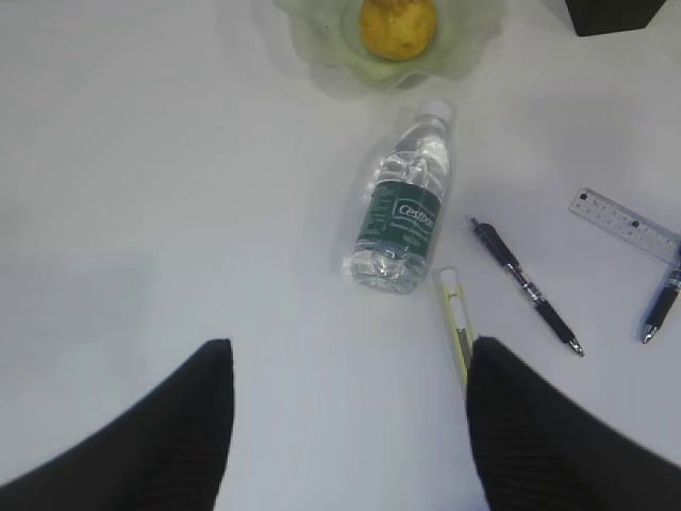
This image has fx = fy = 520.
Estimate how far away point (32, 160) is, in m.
0.513
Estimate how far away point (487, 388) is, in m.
0.104
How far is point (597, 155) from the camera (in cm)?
50.1
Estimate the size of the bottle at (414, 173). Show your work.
Physical span ≈ 17.8 cm
Opposite edges: (381, 290), (435, 100)
Span in pixels = sqrt((435 - 381)^2 + (290 - 100)^2) = 198 px
